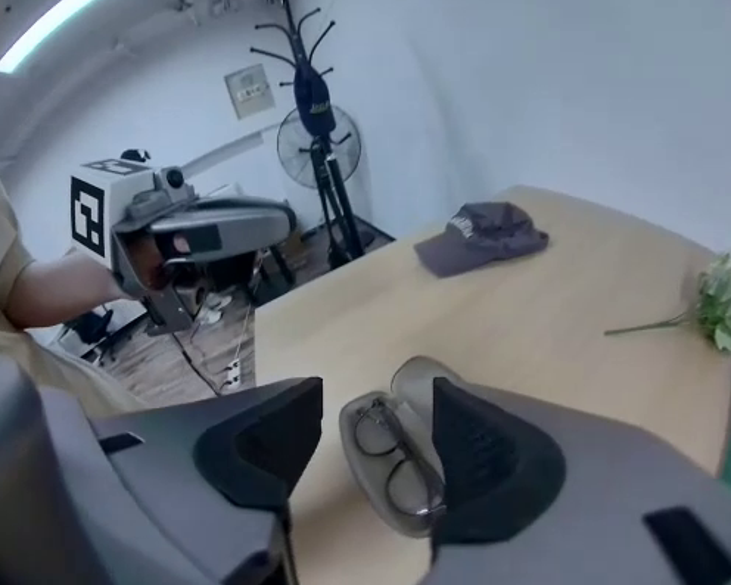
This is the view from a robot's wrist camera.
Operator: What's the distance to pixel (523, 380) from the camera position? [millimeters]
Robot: 262 millimeters.
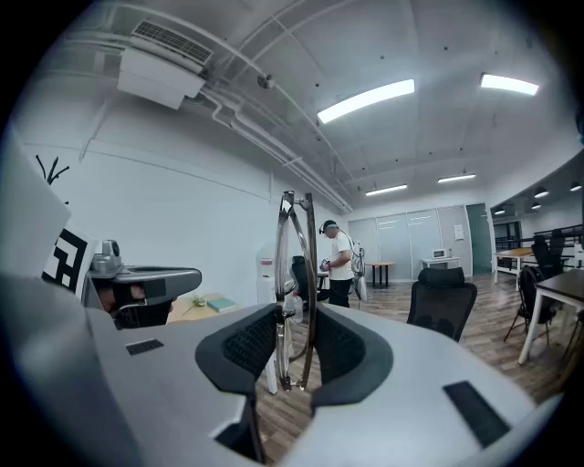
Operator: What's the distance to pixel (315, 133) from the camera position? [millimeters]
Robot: 3009 millimeters.
